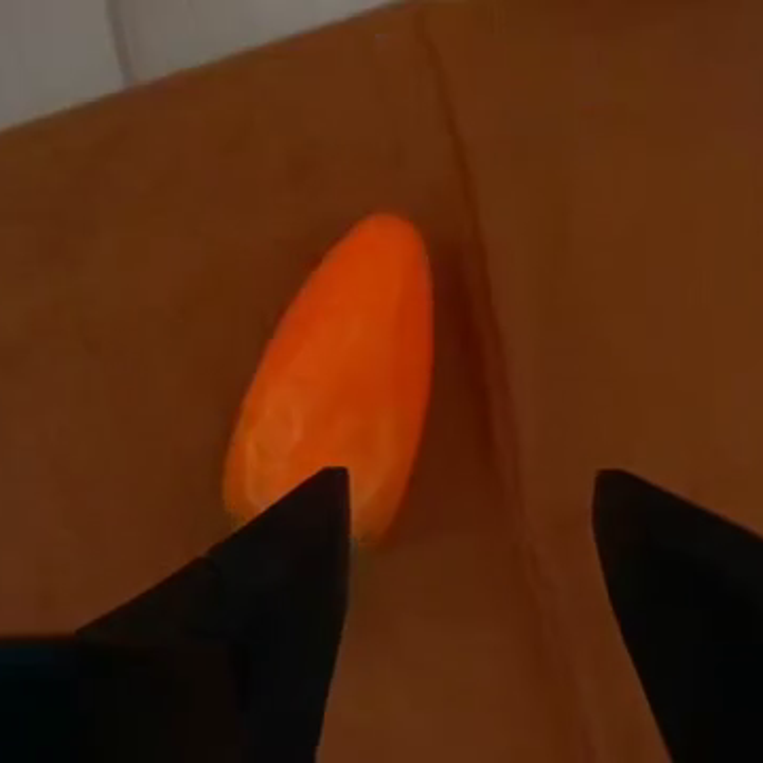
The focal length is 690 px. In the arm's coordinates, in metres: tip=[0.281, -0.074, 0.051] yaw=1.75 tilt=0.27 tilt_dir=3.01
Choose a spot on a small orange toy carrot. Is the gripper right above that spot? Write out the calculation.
Small orange toy carrot: at (329, 382)
Where the gripper would land: (434, 442)
Offset right in the image ≈ -0.025 m
Offset up in the image ≈ 0.018 m
Image right, in the arm's axes = (cos(yaw), sin(yaw)) = (cos(1.75), sin(1.75)) = (-0.178, 0.984)
Image up, in the arm's axes = (-sin(yaw), cos(yaw)) = (-0.984, -0.178)
Move = offset right · image right + offset up · image up = -0.025 · (-0.178, 0.984) + 0.018 · (-0.984, -0.178) = (-0.013, -0.028) m
Goal = tip + move = (0.281, -0.074) + (-0.013, -0.028) = (0.268, -0.102) m
Length of the move = √((-0.013)² + (-0.028)²) = 0.031 m
Lined up (within 0.02 m)? 0.031 ≥ 0.02, so no
